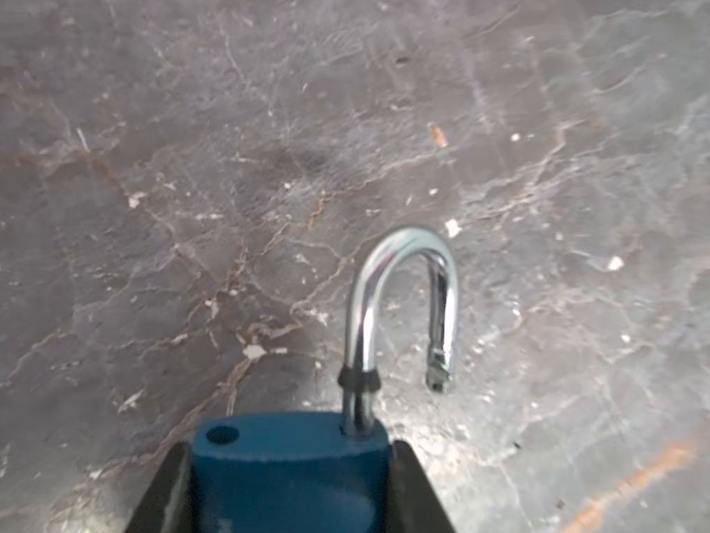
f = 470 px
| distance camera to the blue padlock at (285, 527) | 0.089 meters |
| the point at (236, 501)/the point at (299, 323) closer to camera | The point at (236, 501) |
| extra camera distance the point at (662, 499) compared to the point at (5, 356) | 0.058 meters |
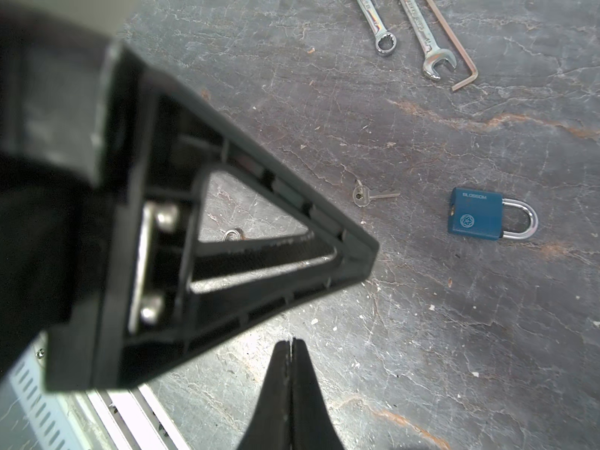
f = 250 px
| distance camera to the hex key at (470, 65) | 0.245 meters |
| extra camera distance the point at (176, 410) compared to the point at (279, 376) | 0.171 meters |
